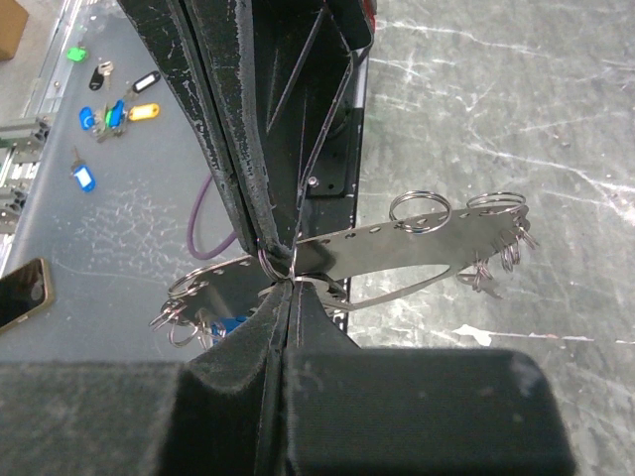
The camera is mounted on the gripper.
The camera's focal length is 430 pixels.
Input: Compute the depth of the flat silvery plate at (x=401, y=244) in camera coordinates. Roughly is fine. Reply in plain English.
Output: The camera is 167 mm from the flat silvery plate at (x=401, y=244).
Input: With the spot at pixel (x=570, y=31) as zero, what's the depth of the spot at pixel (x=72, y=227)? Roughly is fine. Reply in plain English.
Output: The spot at pixel (x=72, y=227) is farther by 118 mm.
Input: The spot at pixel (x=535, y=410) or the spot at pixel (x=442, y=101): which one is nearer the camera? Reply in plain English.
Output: That's the spot at pixel (x=535, y=410).
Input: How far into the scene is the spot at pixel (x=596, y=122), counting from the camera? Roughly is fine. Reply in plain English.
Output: Roughly 430 mm.
